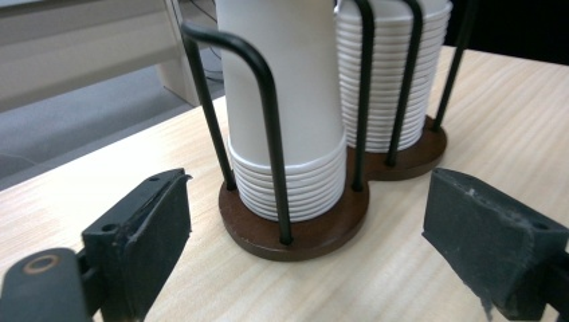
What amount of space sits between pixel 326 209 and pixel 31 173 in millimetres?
1593

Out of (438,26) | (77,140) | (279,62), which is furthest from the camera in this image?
(77,140)

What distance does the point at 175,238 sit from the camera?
3.26 inches

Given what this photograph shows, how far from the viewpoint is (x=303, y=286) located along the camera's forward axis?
0.524 ft

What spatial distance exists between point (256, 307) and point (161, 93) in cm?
188.0

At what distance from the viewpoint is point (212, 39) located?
0.344 feet

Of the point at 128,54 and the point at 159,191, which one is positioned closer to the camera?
the point at 159,191

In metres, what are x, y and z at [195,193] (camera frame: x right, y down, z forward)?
(-0.068, 0.026, 0.225)

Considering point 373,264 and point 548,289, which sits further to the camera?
point 373,264

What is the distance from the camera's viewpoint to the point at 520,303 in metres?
0.064

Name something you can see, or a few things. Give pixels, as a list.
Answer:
- black wire cup holder (269, 101)

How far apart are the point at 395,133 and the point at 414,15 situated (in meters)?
0.074

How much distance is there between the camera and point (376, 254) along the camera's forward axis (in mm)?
172

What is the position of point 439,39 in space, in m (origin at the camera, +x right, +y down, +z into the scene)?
(0.101, -0.078, 0.186)

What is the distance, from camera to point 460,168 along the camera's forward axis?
22.5cm

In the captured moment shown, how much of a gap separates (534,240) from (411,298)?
10.7 cm

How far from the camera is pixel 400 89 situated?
180 millimetres

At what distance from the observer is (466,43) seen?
20.1 centimetres
